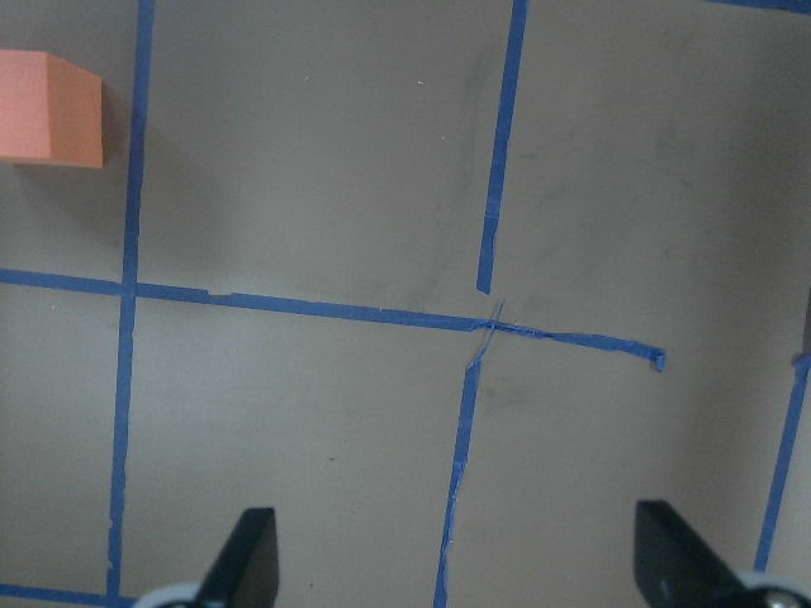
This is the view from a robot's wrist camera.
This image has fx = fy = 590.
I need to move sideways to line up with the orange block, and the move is 21.8 cm to the left.
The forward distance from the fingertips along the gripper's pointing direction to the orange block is 18.8 cm.
